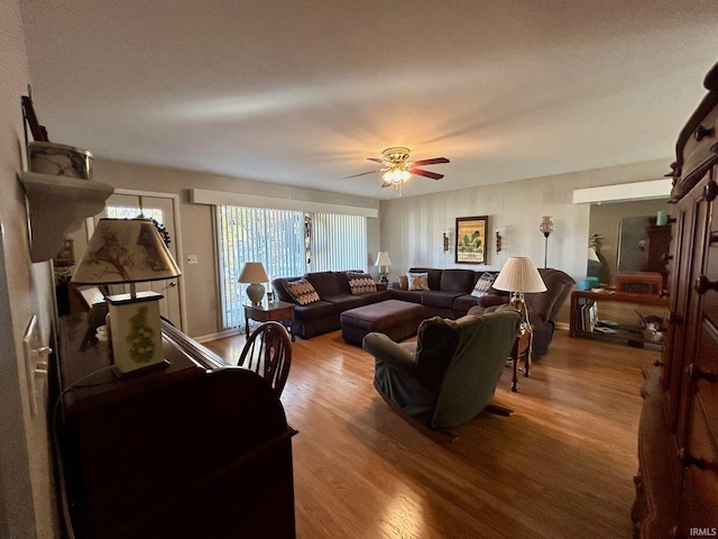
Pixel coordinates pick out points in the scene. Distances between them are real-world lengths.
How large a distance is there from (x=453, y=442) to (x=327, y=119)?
8.67ft

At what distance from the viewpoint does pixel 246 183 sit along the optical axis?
4637 millimetres

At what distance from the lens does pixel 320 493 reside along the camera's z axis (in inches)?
65.5

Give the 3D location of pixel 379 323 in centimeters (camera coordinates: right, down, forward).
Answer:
(26, 69, 374)

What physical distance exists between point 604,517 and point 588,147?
3385 mm

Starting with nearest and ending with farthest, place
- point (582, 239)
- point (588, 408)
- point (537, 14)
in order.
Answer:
1. point (537, 14)
2. point (588, 408)
3. point (582, 239)

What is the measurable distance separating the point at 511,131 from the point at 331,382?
9.69 feet

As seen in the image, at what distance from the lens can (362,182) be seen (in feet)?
16.3

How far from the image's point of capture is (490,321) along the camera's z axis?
1.97 metres

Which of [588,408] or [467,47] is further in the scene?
[588,408]

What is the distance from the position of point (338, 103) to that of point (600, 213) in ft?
13.7

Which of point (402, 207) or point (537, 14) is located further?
point (402, 207)

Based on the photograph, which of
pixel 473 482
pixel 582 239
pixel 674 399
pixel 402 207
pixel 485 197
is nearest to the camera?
pixel 674 399

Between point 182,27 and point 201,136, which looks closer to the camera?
point 182,27

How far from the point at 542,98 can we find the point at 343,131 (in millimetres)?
1570

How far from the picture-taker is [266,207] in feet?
15.8

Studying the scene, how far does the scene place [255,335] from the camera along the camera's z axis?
177 centimetres

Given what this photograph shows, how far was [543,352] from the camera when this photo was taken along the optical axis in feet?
11.6

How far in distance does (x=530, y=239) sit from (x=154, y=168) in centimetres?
562

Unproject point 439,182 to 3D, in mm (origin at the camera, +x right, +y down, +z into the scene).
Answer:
(1374, -1490, 5062)

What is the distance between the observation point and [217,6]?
130 centimetres

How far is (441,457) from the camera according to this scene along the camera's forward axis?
1912 mm

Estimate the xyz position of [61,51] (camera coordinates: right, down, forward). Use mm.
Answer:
(-1558, -1142, 1546)
